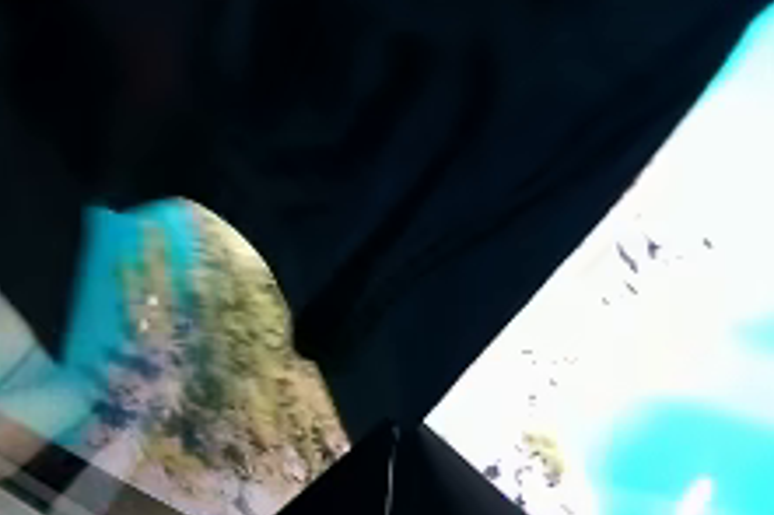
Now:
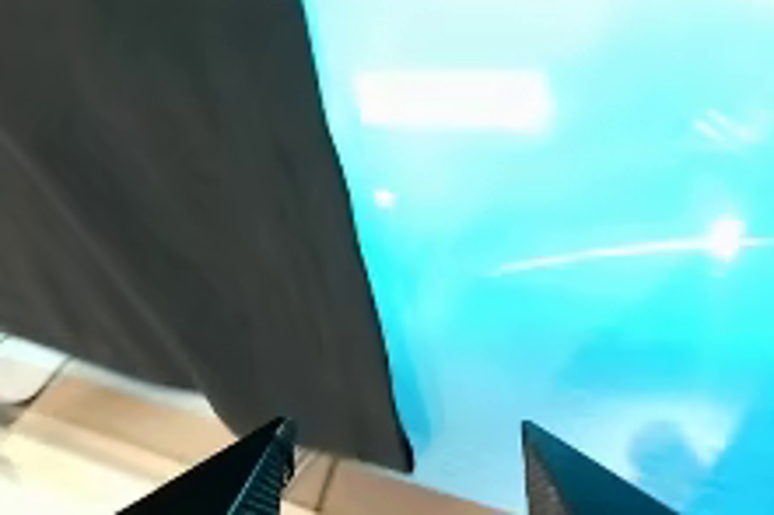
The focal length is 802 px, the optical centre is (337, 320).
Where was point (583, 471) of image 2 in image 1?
on the gripper
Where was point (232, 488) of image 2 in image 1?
on the gripper
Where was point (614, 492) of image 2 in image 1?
on the gripper
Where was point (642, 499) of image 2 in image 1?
on the gripper
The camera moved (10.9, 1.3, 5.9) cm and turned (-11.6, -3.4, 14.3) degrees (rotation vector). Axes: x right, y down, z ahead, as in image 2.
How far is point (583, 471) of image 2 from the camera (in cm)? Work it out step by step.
Match in image 1: it moves with the camera, so can't triangulate
Estimated depth ≈ 13.7 cm
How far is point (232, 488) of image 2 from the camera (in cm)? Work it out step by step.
Match in image 1: it moves with the camera, so can't triangulate
Estimated depth ≈ 12.9 cm
